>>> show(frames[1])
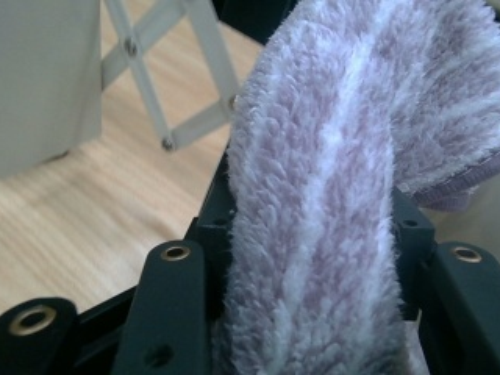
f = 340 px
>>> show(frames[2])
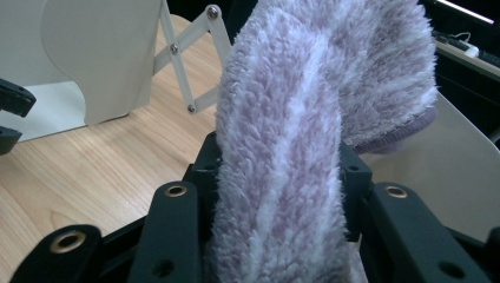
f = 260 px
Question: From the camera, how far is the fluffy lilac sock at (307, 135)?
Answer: about 7.2 cm

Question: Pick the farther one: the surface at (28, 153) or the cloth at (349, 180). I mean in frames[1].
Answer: the surface at (28, 153)

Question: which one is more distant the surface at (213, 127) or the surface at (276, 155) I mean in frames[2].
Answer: the surface at (213, 127)

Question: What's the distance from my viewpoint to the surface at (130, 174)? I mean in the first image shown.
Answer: about 26.3 cm

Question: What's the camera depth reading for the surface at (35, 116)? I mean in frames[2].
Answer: about 25.6 cm

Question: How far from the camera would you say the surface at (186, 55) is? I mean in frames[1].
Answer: about 41.7 cm

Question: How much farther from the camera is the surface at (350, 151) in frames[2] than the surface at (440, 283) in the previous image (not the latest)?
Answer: 2.7 cm

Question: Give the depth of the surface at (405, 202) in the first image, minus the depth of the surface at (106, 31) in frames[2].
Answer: -13.5 cm

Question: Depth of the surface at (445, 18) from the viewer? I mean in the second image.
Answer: about 140.7 cm

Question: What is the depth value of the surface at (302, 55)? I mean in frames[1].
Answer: about 7.5 cm

